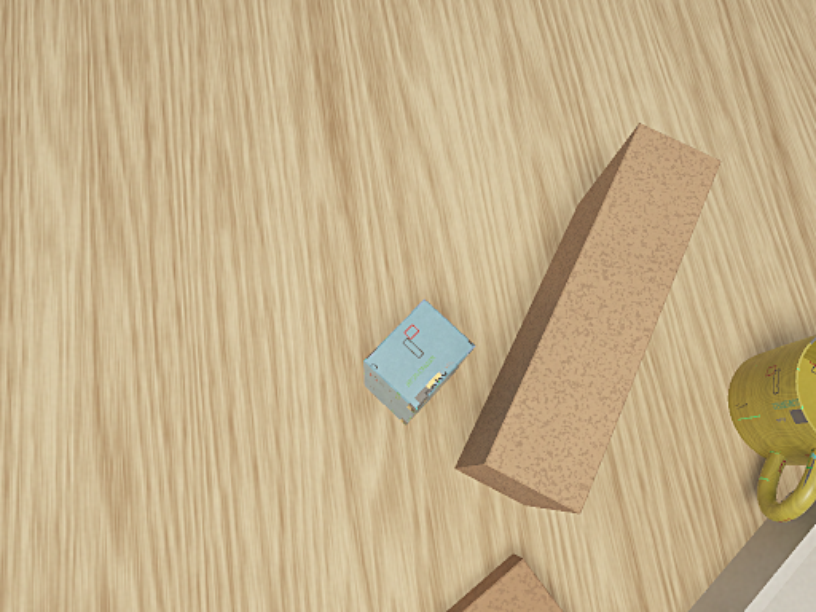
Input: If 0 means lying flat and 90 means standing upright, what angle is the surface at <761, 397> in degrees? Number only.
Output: 89
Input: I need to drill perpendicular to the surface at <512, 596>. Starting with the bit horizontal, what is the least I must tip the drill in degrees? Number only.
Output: 90
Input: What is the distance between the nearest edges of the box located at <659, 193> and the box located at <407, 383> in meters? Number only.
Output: 0.025
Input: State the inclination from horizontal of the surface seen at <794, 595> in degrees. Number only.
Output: 0
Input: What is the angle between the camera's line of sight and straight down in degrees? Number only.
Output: 16
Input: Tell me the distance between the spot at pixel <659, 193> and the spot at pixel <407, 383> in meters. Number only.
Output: 0.161
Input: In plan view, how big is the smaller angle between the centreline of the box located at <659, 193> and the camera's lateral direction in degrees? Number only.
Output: 63
